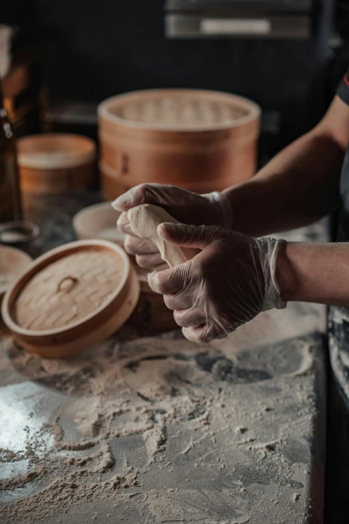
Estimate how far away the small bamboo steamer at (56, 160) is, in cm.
263.7
